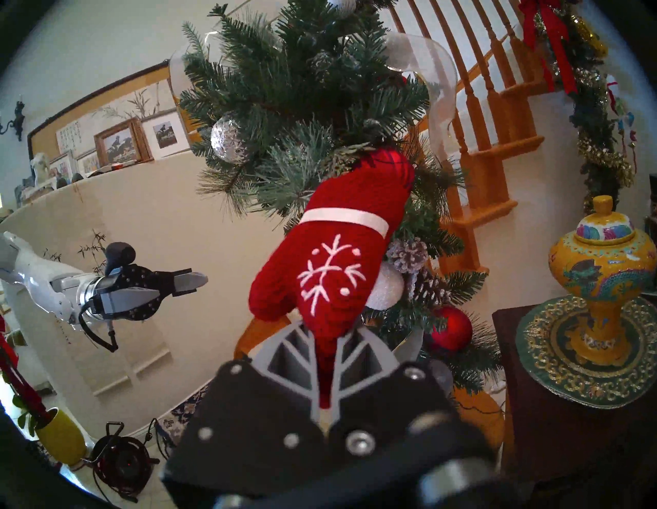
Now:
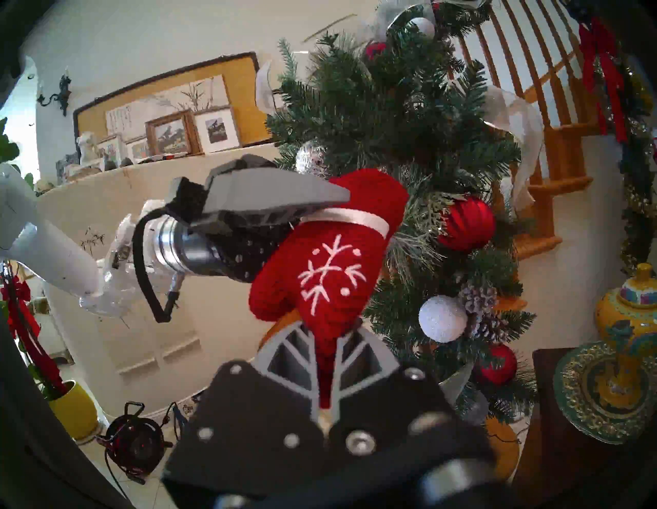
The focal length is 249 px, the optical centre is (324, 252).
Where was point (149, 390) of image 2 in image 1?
[126, 409]
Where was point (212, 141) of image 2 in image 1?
[161, 146]
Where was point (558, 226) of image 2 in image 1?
[512, 189]
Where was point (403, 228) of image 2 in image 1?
[308, 186]
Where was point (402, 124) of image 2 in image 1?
[306, 84]
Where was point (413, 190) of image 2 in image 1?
[313, 144]
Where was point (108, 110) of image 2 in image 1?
[59, 129]
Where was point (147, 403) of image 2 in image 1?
[126, 422]
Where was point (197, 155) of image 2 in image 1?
[146, 161]
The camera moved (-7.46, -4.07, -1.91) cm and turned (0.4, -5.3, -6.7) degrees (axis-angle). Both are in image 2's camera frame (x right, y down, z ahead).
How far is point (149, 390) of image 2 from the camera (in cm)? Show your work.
Same point in image 1: (126, 409)
Lens distortion: too large to triangulate
Estimated depth: about 127.4 cm
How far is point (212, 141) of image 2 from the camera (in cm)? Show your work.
Same point in image 1: (161, 146)
Lens distortion: too large to triangulate
Estimated depth: about 157.6 cm
